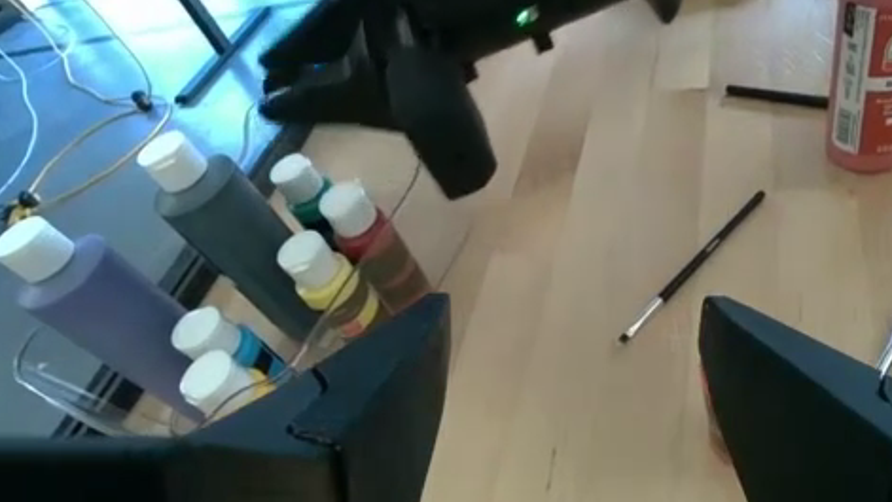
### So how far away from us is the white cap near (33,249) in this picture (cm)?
About 31 centimetres

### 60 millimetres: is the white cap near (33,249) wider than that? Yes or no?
No

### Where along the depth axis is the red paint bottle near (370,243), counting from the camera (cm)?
About 37 centimetres

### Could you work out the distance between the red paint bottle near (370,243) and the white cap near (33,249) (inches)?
About 7 inches

